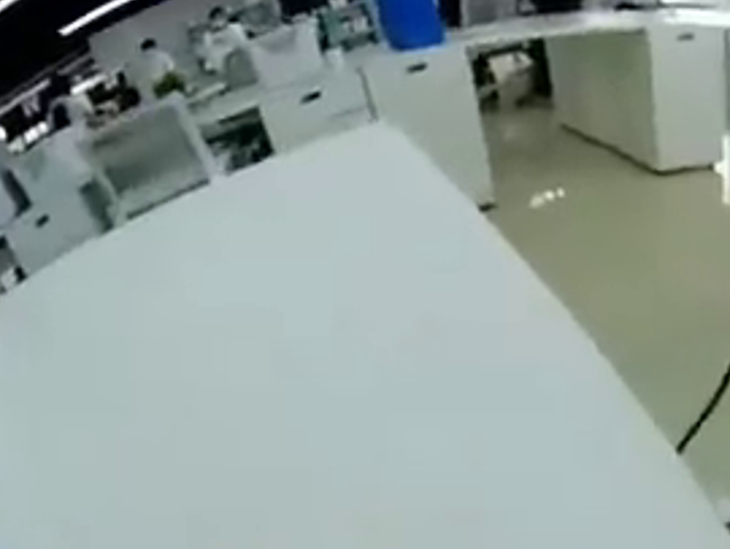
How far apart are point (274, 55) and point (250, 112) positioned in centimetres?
28.6

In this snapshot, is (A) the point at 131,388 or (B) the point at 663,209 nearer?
(A) the point at 131,388

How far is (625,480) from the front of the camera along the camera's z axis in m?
0.213

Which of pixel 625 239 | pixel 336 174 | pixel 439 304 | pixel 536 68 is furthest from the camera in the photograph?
pixel 536 68

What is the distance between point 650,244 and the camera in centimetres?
195.3

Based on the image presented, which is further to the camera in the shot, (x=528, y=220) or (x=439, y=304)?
(x=528, y=220)

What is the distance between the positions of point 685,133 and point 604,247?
93.8 centimetres

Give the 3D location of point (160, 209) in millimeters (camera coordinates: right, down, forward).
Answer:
(-324, -121, 887)

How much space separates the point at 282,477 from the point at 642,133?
2.707 metres

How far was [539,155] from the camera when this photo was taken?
2995mm

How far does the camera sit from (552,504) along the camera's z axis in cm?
21.4

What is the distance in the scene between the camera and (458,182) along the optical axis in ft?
7.815

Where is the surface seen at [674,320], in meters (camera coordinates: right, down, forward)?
(0.920, 0.089, 1.552)

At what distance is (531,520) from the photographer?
21.0 centimetres

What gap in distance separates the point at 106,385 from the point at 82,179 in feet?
6.602

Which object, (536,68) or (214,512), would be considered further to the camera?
(536,68)

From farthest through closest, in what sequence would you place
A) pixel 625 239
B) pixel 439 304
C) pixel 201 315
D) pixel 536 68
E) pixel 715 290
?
pixel 536 68 → pixel 625 239 → pixel 715 290 → pixel 201 315 → pixel 439 304

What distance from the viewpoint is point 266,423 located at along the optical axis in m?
0.319

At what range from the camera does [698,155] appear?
2.440 metres

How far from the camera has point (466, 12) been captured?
3241mm

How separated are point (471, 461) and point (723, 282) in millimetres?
1805

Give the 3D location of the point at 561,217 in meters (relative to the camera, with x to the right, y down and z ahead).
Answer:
(0.790, -0.267, 2.290)

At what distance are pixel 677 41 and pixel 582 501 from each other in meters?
2.638
